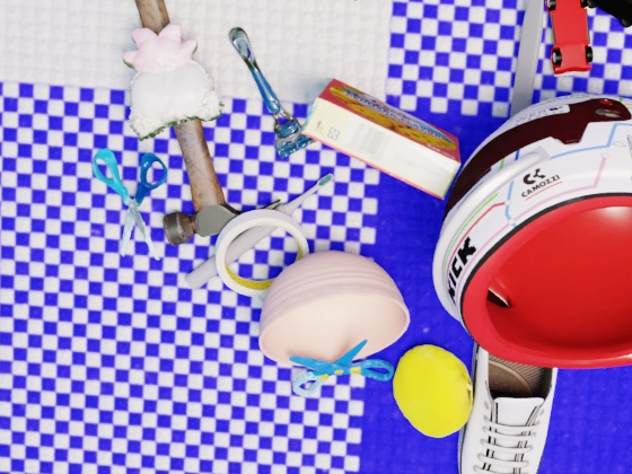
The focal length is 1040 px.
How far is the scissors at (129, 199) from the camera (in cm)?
104.3
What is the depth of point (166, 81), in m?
0.99
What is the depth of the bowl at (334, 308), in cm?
102.6
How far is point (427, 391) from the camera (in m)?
1.04
